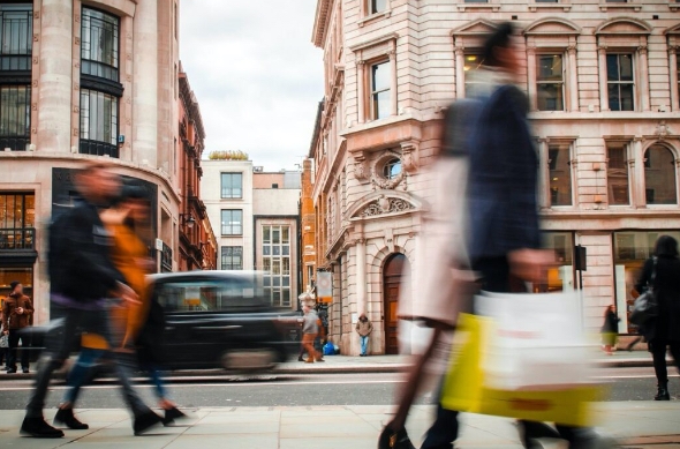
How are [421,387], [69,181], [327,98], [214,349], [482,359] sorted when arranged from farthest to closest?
[327,98], [69,181], [214,349], [421,387], [482,359]

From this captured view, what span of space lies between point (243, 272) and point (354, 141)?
18232 mm

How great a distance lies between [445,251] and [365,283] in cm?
2846

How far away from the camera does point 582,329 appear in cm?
378

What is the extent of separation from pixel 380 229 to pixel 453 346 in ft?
93.0

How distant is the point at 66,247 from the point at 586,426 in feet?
12.7

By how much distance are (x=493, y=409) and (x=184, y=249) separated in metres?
48.5

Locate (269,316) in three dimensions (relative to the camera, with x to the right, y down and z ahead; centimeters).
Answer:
(-133, 172, 1528)

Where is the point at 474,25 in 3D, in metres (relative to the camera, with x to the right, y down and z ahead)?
(5.20, -7.68, 31.68)

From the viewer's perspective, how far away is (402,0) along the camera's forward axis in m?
31.8

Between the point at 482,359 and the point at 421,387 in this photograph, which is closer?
the point at 482,359

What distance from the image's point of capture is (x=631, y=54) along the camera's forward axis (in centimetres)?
3174

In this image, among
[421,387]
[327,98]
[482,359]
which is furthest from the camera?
[327,98]

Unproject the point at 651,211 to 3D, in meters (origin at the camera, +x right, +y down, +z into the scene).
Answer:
(11.64, -0.47, 30.58)

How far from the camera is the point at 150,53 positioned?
33961 mm

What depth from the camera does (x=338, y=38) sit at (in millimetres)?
39388

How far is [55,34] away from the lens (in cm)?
3032

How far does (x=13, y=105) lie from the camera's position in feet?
99.7

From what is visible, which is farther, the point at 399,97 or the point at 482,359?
the point at 399,97

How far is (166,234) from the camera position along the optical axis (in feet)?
128

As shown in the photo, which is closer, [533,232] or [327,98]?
[533,232]

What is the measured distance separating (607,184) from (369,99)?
390 inches

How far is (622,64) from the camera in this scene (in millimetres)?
31721
